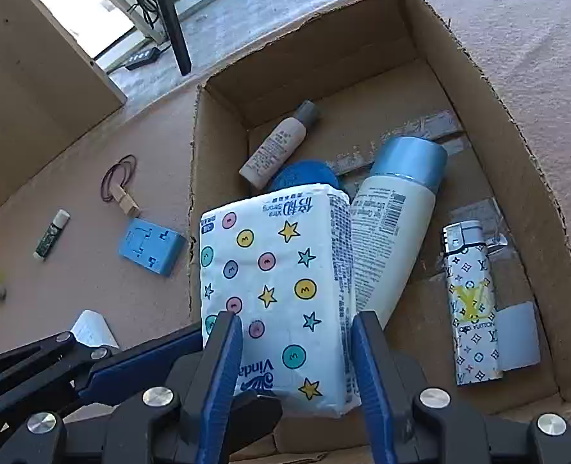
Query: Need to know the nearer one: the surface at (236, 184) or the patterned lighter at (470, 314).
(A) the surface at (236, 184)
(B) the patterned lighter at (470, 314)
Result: (B)
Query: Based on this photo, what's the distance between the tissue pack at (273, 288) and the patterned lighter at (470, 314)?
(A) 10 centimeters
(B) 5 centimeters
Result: (A)
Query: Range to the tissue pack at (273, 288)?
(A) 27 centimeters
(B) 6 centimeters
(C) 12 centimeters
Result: (C)
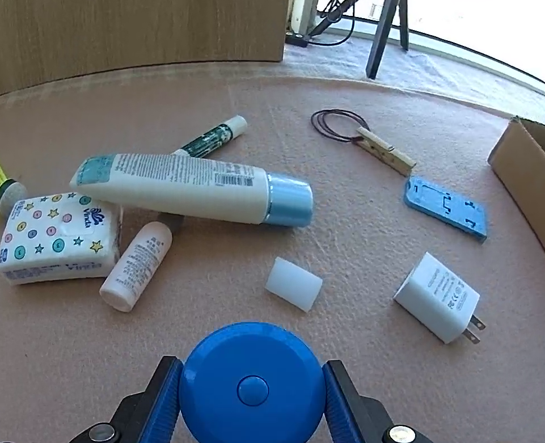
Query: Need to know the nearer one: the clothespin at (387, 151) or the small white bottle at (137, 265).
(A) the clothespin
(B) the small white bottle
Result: (B)
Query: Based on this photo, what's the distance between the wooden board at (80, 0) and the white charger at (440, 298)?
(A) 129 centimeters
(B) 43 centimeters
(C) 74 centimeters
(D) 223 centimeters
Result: (B)
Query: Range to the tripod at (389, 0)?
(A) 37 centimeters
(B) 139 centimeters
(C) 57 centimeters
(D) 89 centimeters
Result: (A)
